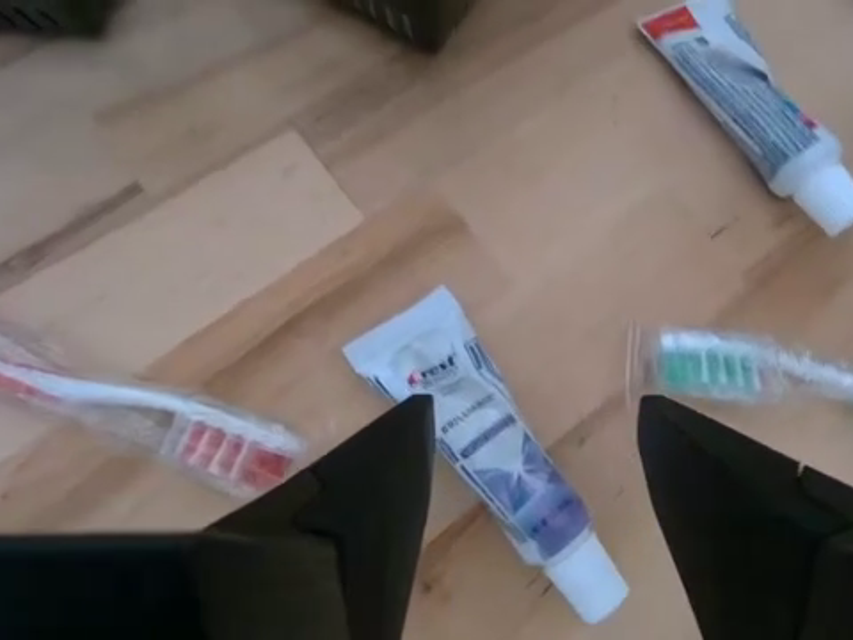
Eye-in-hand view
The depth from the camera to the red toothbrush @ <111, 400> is sixteen centimetres.
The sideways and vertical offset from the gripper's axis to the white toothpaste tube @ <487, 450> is one centimetre left and three centimetres down.
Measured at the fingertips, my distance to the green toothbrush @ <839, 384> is twelve centimetres.
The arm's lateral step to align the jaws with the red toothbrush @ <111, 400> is eleven centimetres left.
